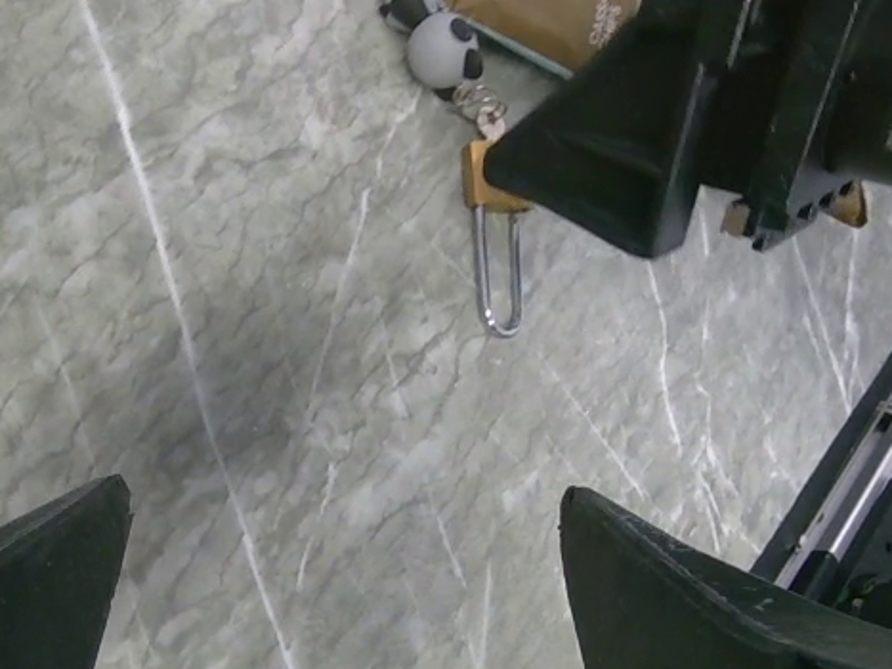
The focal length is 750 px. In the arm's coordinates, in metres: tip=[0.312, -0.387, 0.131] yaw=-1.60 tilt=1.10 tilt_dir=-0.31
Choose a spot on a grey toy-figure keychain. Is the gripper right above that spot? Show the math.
Grey toy-figure keychain: at (444, 58)
Going straight down, the gripper lands at: (190, 507)
Error right in the image ≈ 0.079 m
Error up in the image ≈ 0.170 m
Image right, in the arm's axes = (cos(yaw), sin(yaw)) = (cos(-1.60), sin(-1.60)) = (-0.029, -1.000)
Image up, in the arm's axes = (-sin(yaw), cos(yaw)) = (1.000, -0.029)
Move = error right * image right + error up * image up = 0.079 * (-0.029, -1.000) + 0.170 * (1.000, -0.029) = (0.168, -0.084) m
New position = tip + move = (0.312, -0.387) + (0.168, -0.084) = (0.480, -0.471) m
Length of the move = sqrt(0.168^2 + (-0.084)^2) = 0.188 m
Lined up (within 0.02 m)? 0.188 >= 0.02, so no
